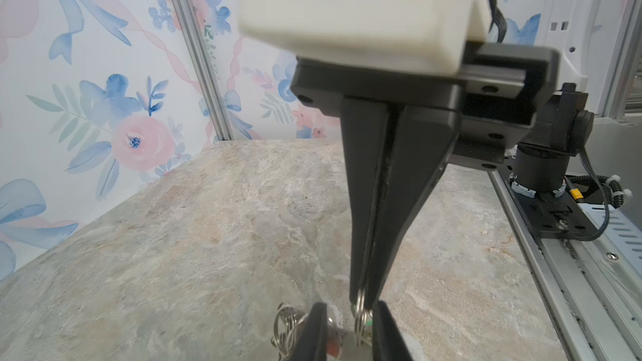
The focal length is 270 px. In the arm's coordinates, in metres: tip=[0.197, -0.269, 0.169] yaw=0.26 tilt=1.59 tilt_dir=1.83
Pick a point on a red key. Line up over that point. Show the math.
Red key: at (334, 347)
Spot straight below the gripper: below the picture
Error right in the picture ≈ -0.005 m
Error up in the picture ≈ -0.007 m, after correcting for the viewing angle (in raw pixels, the point is above the landing spot)
Picture right, in the arm's axes = (cos(yaw), sin(yaw)) = (cos(0.26), sin(0.26)) = (0.966, 0.257)
Picture up, in the arm's axes = (-sin(yaw), cos(yaw)) = (-0.257, 0.966)
Move = error right × picture right + error up × picture up = -0.005 × (0.966, 0.257) + (-0.007) × (-0.257, 0.966) = (-0.003, -0.008) m
New position = tip + move = (0.197, -0.269) + (-0.003, -0.008) = (0.194, -0.277) m
Length of the move = √((-0.003)² + (-0.008)²) = 0.009 m
Lined up to begin with (within 0.02 m)? 0.009 < 0.02, so yes
